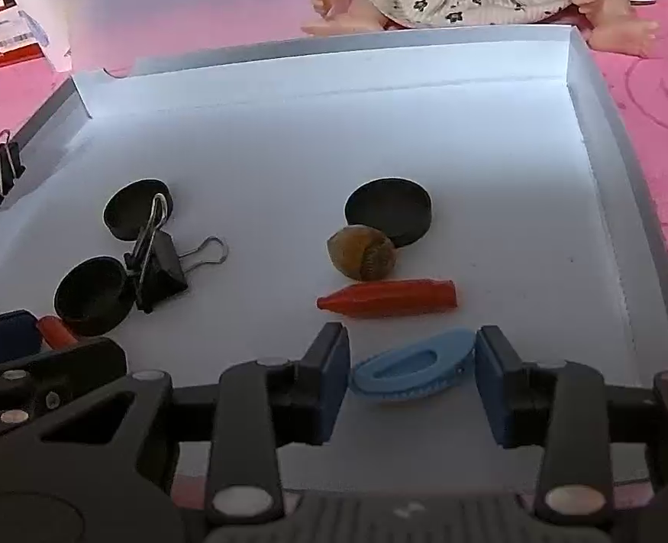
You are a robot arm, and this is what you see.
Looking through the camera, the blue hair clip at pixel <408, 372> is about 16.5 cm away.
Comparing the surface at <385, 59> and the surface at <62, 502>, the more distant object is the surface at <385, 59>.
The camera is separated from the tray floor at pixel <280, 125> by 27.6 cm.
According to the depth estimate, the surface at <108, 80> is 31.5 cm from the camera.
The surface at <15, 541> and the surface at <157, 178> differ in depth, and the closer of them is the surface at <15, 541>.
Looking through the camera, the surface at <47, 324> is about 20.4 cm away.
